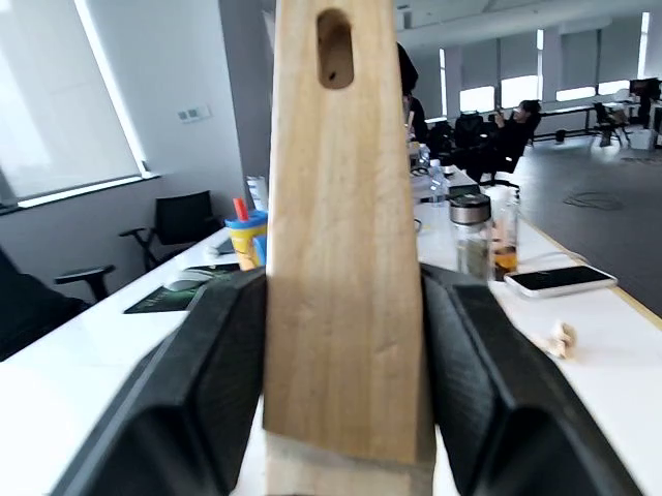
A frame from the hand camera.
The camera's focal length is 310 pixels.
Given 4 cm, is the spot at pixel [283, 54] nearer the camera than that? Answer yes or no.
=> no
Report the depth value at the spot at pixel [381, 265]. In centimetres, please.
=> about 7.8 cm
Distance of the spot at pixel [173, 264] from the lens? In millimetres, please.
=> about 1075 mm
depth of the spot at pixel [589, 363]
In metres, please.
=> about 0.391 m
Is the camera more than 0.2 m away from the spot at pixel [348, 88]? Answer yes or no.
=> no
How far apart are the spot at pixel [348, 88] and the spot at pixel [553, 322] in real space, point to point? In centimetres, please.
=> about 52.1 cm
